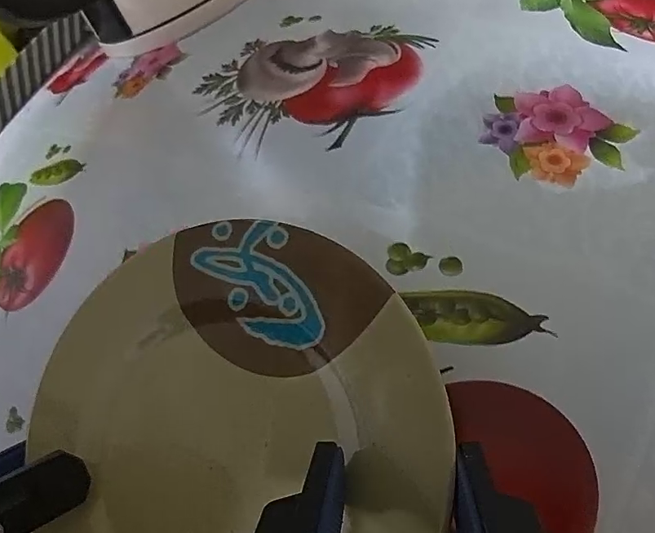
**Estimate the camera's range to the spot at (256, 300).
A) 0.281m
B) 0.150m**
B) 0.150m

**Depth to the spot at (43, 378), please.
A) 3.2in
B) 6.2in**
B) 6.2in

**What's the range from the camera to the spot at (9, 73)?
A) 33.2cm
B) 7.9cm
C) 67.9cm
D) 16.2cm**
A) 33.2cm

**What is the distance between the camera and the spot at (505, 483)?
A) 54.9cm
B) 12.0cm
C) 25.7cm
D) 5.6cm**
B) 12.0cm

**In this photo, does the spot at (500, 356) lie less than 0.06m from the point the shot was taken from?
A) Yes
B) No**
B) No

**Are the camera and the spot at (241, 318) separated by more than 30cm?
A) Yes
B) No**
B) No

